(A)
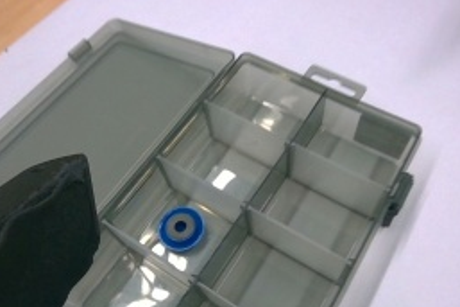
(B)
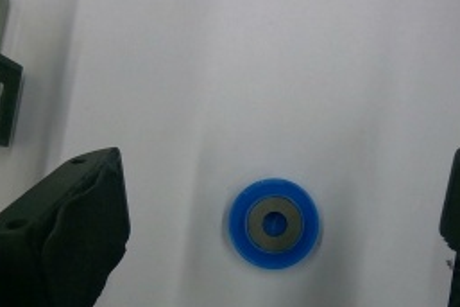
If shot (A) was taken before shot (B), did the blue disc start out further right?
no
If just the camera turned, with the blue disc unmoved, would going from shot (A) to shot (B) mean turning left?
yes
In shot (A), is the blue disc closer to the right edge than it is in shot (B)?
no
